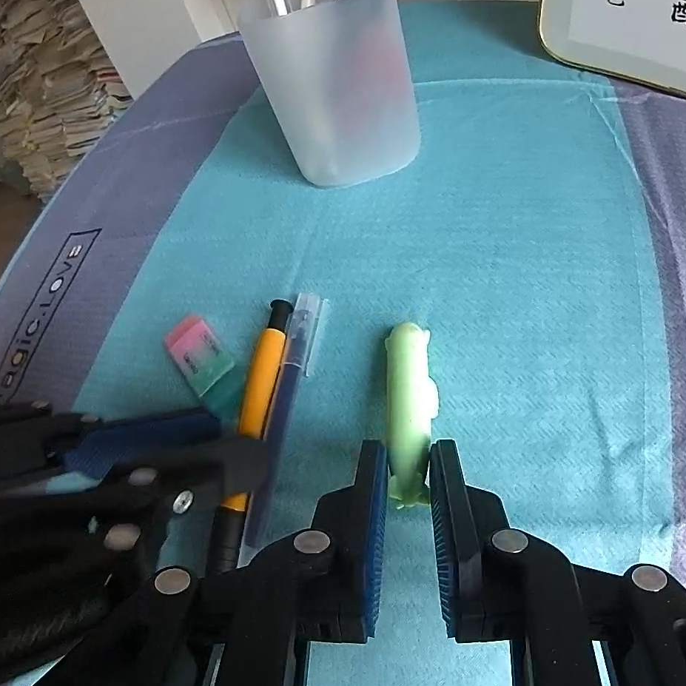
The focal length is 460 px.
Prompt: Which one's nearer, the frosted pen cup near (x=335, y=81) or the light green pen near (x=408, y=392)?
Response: I'd say the light green pen.

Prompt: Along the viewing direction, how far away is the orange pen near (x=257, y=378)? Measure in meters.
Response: The orange pen near (x=257, y=378) sits about 0.157 meters away.

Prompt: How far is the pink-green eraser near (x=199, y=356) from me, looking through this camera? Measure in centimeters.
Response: I'd say 16.8 centimeters.

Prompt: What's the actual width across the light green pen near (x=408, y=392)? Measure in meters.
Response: Probably around 0.016 meters.

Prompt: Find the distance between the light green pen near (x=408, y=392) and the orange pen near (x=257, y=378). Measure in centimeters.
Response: Approximately 5.6 centimeters.

